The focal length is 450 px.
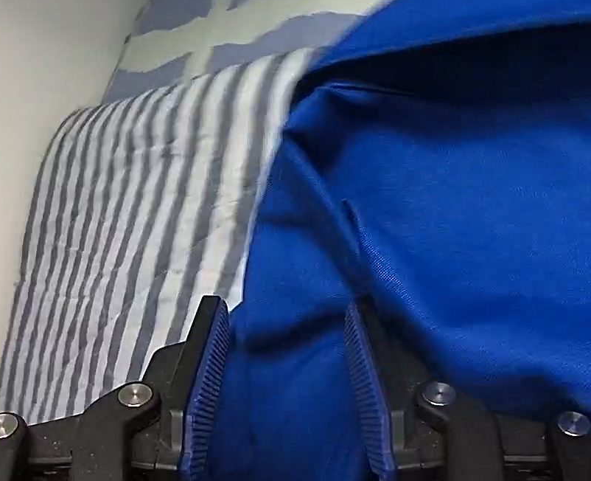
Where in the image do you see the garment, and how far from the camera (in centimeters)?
(553,255), 9.1 centimeters

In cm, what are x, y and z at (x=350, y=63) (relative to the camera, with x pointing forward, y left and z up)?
(12.4, -1.6, 5.1)

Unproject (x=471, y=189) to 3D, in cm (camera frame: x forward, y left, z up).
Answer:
(10.9, -4.5, 1.2)

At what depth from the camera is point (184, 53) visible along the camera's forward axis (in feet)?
0.942

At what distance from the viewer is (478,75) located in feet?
0.354

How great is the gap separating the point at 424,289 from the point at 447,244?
0.014 m

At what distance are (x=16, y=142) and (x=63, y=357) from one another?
0.802 feet

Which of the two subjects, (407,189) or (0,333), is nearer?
(407,189)

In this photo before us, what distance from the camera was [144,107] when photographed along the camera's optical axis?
0.268 metres

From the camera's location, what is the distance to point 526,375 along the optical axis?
79 mm

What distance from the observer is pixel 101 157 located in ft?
0.953

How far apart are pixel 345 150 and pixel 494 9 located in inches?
2.35

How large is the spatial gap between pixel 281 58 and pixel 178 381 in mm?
161

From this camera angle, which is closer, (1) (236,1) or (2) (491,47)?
(2) (491,47)

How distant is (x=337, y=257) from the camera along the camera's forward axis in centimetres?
12.3

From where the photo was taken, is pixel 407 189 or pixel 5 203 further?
pixel 5 203

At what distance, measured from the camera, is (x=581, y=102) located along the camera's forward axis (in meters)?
0.096

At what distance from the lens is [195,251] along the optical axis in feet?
0.661
